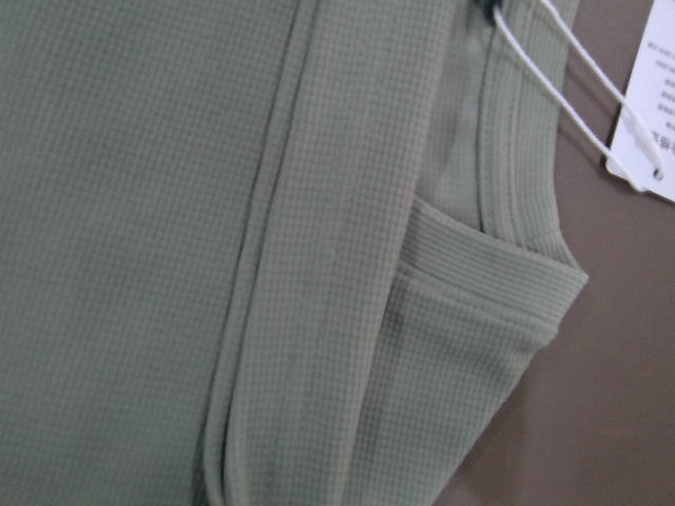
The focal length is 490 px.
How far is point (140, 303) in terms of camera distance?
133 mm

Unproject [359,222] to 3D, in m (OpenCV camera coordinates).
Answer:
(0.006, -0.008, 0.137)

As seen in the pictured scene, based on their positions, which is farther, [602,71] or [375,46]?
[602,71]

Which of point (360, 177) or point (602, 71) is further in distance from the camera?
point (602, 71)

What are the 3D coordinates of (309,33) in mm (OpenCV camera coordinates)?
(-8, -61, 137)

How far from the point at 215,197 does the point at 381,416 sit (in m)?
0.08

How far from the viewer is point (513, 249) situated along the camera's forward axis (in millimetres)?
146

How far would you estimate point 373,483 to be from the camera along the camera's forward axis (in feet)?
0.48

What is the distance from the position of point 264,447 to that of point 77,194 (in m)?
0.09

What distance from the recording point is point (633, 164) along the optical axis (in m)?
0.16

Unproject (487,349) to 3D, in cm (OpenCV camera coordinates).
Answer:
(4.5, 2.9, 14.7)

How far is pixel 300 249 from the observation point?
135 millimetres

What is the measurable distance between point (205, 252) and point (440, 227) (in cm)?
6.8

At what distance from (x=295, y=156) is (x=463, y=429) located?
9.6 centimetres

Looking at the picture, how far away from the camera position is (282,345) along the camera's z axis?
13.4 cm

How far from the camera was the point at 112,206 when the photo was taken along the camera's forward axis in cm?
13.1

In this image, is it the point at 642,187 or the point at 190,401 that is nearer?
the point at 190,401

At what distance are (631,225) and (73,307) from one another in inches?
6.81

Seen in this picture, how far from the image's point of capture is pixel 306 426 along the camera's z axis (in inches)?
5.28

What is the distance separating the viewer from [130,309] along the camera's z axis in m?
0.13

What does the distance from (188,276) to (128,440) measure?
4.7cm
